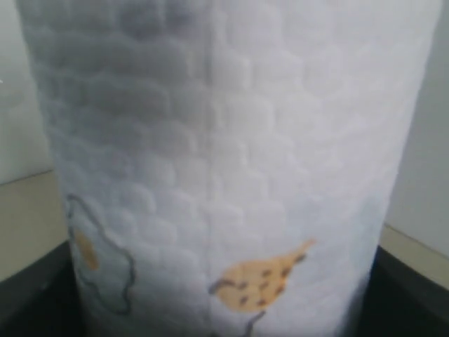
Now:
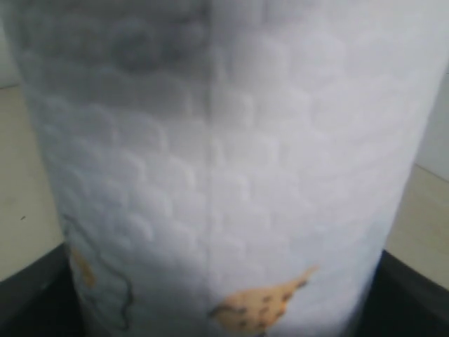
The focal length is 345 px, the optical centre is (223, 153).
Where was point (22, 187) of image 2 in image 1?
hidden
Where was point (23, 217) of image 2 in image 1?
hidden
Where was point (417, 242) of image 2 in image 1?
hidden
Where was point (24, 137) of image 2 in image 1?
[48, 236]
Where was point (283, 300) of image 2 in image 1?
moved
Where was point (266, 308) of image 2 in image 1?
moved
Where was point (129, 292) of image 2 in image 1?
moved
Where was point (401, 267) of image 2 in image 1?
on the gripper
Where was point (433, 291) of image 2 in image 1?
on the gripper
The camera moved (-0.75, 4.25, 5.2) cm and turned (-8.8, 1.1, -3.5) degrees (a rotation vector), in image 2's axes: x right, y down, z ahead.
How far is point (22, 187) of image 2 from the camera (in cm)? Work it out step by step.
In image 1: hidden, so can't triangulate
Estimated depth: about 34.6 cm
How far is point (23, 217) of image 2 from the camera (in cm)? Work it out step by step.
In image 1: hidden, so can't triangulate
Estimated depth: about 31.5 cm
